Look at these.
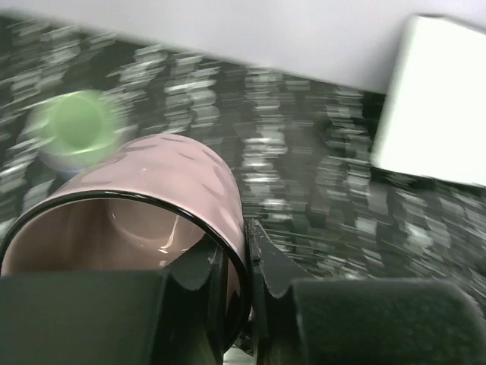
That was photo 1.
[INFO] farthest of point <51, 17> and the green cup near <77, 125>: point <51, 17>
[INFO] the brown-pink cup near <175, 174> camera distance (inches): 4.3
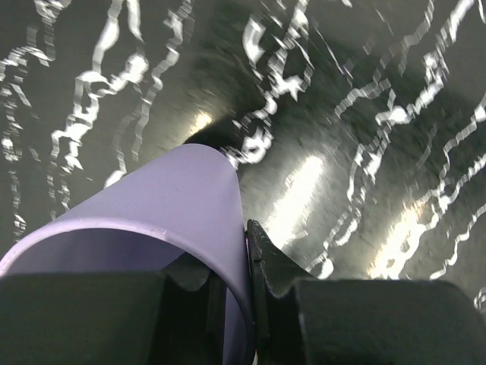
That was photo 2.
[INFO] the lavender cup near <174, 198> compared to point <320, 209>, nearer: lavender cup near <174, 198>
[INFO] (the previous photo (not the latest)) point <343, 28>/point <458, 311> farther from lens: point <343, 28>
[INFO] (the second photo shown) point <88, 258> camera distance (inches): 4.8
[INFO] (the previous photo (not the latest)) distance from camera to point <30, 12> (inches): 21.1
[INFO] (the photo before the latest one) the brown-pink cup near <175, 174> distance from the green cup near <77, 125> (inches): 11.5
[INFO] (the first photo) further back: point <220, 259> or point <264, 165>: point <264, 165>
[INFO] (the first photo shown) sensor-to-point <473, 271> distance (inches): 24.1
